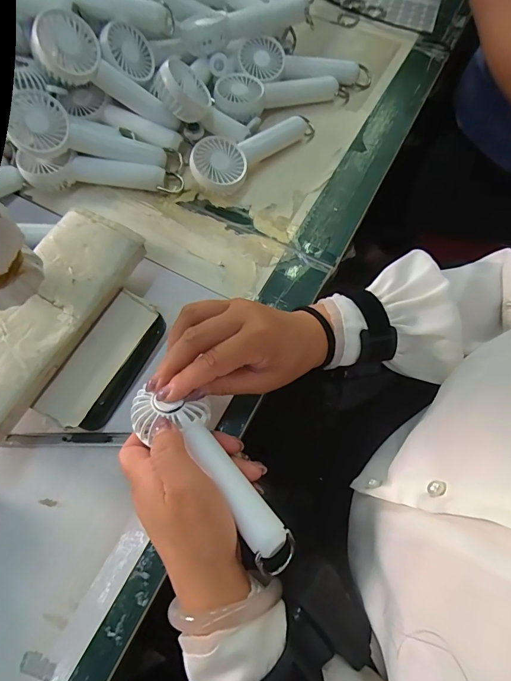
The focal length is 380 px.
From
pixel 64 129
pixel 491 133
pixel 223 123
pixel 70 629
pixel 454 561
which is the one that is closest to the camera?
pixel 454 561

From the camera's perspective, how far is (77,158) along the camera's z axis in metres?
0.400

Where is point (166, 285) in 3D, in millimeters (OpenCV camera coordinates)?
(-88, -54, 379)

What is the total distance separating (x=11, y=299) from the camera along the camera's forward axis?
245mm

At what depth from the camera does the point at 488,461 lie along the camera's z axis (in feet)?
0.664

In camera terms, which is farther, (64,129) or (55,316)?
(64,129)

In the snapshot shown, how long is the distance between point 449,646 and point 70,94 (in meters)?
0.557

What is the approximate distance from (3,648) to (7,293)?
243mm

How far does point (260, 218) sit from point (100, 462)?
28.1cm

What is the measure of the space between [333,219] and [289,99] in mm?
173

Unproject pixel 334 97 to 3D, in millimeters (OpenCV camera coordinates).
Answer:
(96, -296, 470)

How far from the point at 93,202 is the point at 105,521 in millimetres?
314

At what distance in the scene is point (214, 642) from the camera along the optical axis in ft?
0.669

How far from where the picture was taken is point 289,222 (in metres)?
0.405

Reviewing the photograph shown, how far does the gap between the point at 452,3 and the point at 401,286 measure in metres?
0.508

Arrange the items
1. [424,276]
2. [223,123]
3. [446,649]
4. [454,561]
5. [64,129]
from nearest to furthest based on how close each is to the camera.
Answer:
1. [446,649]
2. [454,561]
3. [424,276]
4. [64,129]
5. [223,123]

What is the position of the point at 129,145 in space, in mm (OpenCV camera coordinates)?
(-132, -203, 403)

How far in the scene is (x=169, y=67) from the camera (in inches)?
15.23

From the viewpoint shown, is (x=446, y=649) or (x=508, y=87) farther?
(x=508, y=87)

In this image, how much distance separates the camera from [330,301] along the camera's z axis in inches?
13.09

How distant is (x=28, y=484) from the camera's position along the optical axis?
0.999 ft

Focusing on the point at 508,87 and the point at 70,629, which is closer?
the point at 70,629

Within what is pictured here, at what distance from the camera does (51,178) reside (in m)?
0.397
